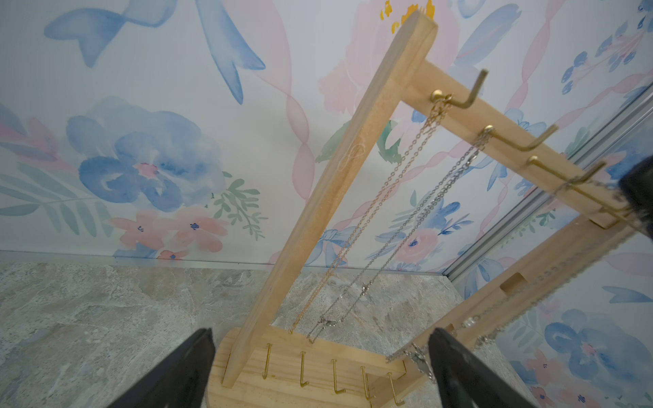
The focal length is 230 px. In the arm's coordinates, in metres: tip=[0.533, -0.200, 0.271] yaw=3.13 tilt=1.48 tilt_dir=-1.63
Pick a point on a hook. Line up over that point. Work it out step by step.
Hook: pixel (436, 95)
Where the gripper would land: below the image
Gap right in the image ≈ 0.024 m
Gap up in the image ≈ 0.081 m
Image right, in the arm's axes = (cos(yaw), sin(yaw)) = (cos(3.13), sin(3.13)) = (-1.000, 0.012)
Image up, in the arm's axes = (-sin(yaw), cos(yaw)) = (-0.012, -1.000)
Move = gap right × image right + gap up × image up = 0.024 × (-1.000, 0.012) + 0.081 × (-0.012, -1.000) = (-0.025, -0.081) m
New position = tip + move = (0.533, -0.200) + (-0.025, -0.081) = (0.508, -0.281) m
Length of the move = √((-0.025)² + (-0.081)²) = 0.085 m
Lined up before the move (within 0.02 m)? 0.085 ≥ 0.02, so no
